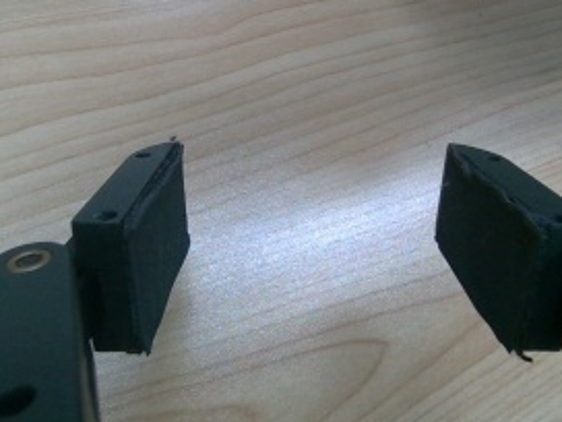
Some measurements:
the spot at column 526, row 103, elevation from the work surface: 0.0 cm
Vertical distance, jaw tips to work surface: 3.4 cm
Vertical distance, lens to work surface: 12.4 cm
